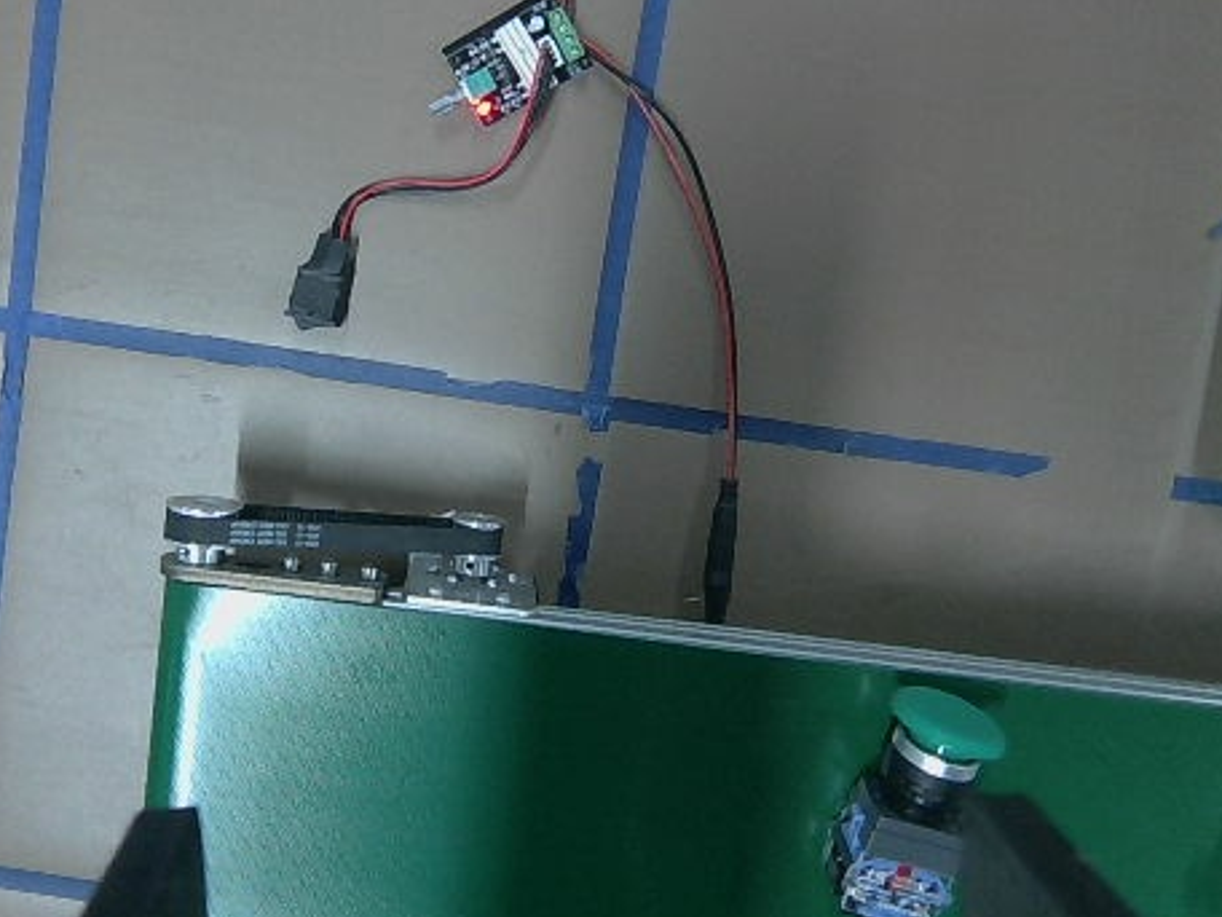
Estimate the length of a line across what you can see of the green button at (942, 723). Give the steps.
Actual span ≈ 4.0 cm
Edges: (892, 698), (1002, 753)
Apparent span = √((1002 − 892)² + (753 − 698)²) = 123 px
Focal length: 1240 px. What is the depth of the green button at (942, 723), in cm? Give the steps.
Distance = focal length × actual span / apparent span = 1240 × 4.0 / 123 = 40.3 cm
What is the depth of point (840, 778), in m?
0.434
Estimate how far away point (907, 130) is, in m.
0.495
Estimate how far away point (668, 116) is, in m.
0.496
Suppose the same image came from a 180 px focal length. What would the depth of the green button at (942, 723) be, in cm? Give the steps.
Distance = focal length × actual span / apparent span = 180 × 4.0 / 123 = 5.9 cm
